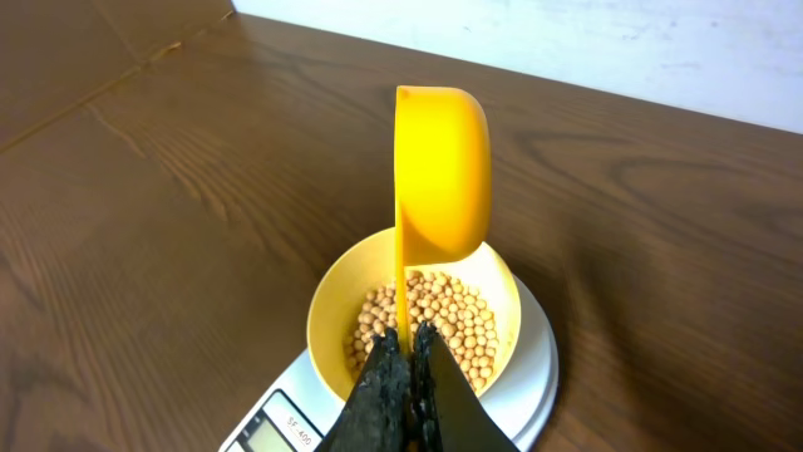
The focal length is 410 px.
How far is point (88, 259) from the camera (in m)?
0.441
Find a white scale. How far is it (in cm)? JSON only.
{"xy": [291, 418], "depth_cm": 26.3}
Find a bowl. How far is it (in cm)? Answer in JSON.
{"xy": [364, 270], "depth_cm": 26.9}
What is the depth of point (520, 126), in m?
0.425
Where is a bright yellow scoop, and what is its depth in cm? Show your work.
Position in the image: (442, 126)
Endpoints: (396, 199), (490, 198)
Span in pixels = sqrt((490 - 396)**2 + (199 - 198)**2) = 94 px
True span ~ 2.6 cm
Distance from the camera = focal length * true span / span in pixels = 410 * 2.6 / 94 = 11.3 cm
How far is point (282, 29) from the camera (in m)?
0.726
